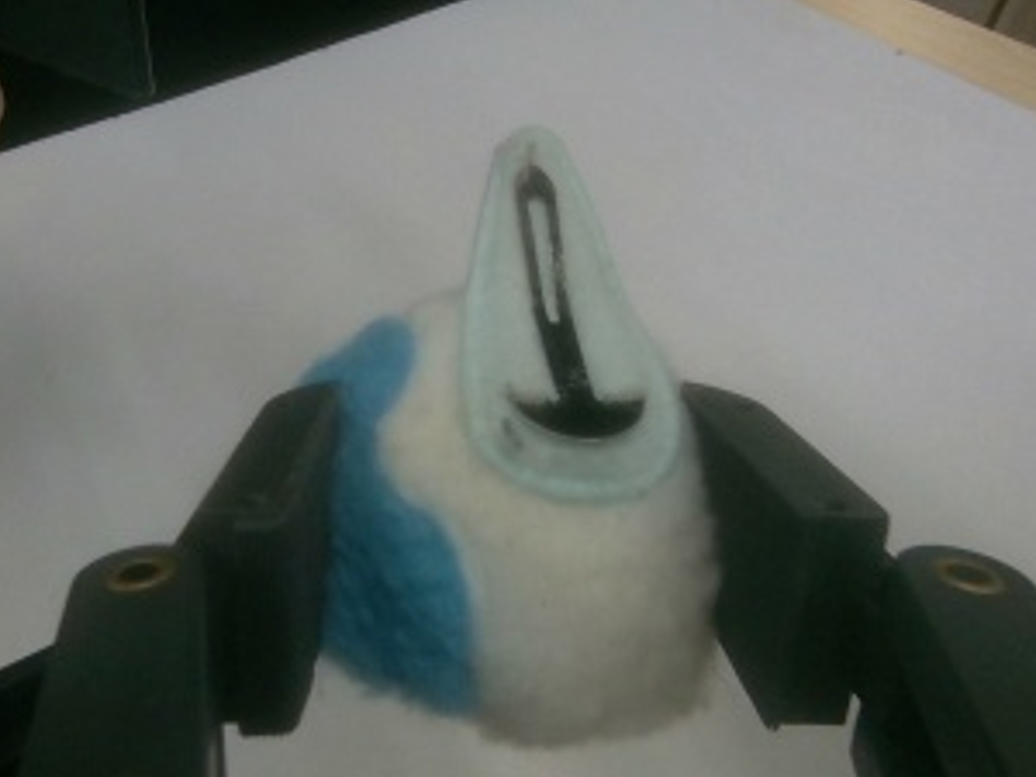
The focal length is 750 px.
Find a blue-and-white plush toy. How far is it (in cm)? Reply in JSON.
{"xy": [526, 564], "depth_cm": 7.0}
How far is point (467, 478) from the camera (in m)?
0.07
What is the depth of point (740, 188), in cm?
33.5
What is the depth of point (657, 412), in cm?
8.2
